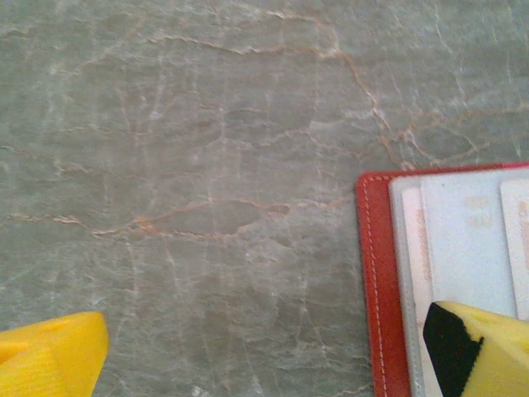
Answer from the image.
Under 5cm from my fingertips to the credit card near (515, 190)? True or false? False
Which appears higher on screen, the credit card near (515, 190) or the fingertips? The credit card near (515, 190)
